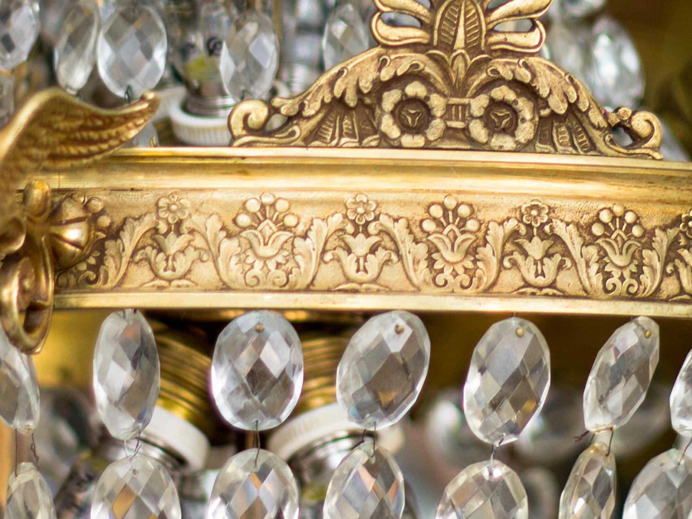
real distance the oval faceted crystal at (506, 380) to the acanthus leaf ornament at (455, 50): 9 centimeters.
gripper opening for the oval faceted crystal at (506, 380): 2 centimeters.
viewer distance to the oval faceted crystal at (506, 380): 110 centimeters.
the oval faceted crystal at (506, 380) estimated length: 4 centimeters.
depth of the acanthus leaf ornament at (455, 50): 113 centimeters.
